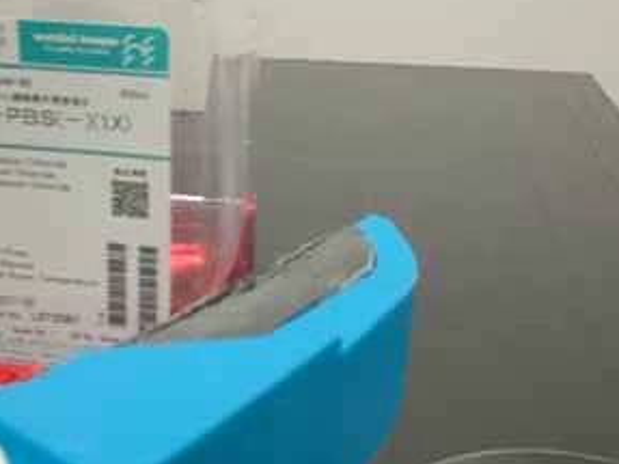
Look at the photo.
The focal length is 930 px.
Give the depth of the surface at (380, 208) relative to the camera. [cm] Roughly 37 cm
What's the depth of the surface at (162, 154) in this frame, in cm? Roughly 22 cm
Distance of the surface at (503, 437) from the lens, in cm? Roughly 24 cm
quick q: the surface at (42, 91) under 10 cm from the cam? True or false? False
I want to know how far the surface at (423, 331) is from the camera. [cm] Roughly 29 cm
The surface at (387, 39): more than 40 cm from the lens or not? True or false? True
